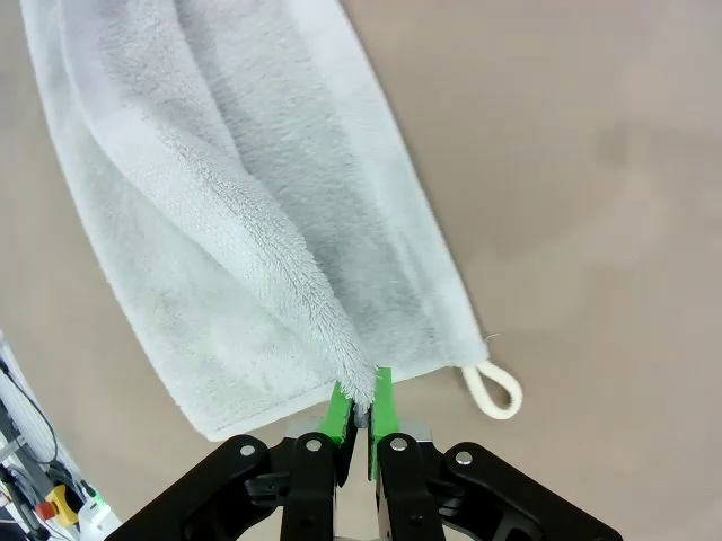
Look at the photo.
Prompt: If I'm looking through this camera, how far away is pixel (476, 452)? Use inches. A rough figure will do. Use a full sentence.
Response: From the lens, pixel (476, 452) is about 4 inches away.

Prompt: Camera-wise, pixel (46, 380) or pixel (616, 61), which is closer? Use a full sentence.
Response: Checking pixel (46, 380) against pixel (616, 61), the one with less depth is pixel (616, 61).

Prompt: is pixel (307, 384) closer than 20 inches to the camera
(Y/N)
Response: Y

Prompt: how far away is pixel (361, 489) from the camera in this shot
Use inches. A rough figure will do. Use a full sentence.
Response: The distance between the lens and pixel (361, 489) is 9 inches.

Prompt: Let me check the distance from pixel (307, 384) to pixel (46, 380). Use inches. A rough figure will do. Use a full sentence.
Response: Pixel (46, 380) lies at a distance from pixel (307, 384) of about 10 inches.

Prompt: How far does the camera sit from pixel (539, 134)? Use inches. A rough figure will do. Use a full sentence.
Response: Pixel (539, 134) has a depth from the camera of 6 inches.

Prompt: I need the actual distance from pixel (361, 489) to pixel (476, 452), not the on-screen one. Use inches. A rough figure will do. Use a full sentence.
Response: Measured point to point, pixel (361, 489) and pixel (476, 452) are 6 inches apart.

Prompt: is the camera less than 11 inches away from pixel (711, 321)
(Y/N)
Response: Y

